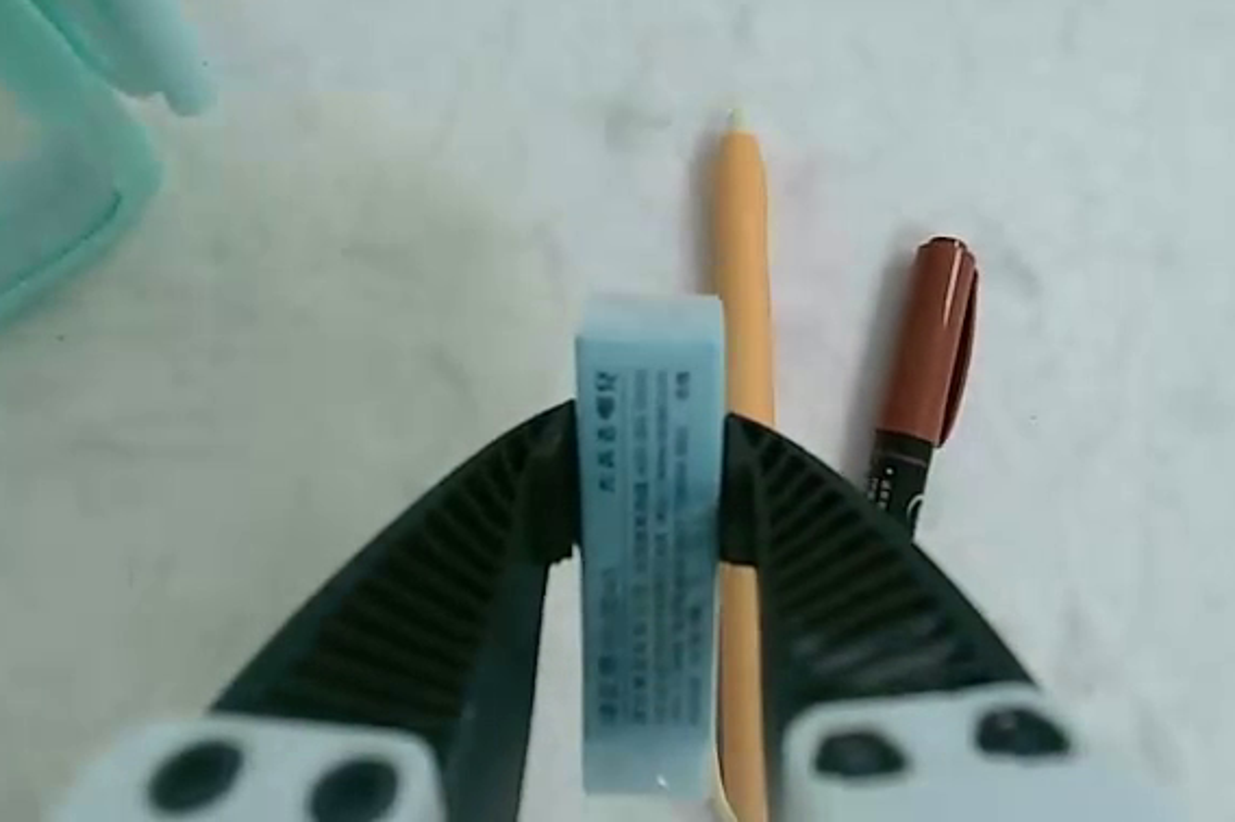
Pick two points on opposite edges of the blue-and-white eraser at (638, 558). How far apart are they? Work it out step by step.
Actual size ≈ 1.7 cm
Endpoints: (581, 558), (718, 558)
Size in the image = 718 - 581 = 137 px
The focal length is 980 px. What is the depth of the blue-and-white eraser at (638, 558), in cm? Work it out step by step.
Distance = focal length * actual size / size in the image = 980 * 1.7 / 137 = 12.2 cm
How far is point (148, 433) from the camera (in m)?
0.185
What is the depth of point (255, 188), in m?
0.200
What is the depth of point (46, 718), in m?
0.170
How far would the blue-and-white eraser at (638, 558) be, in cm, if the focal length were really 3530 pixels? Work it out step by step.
Distance = focal length * actual size / size in the image = 3530 * 1.7 / 137 = 43.8 cm
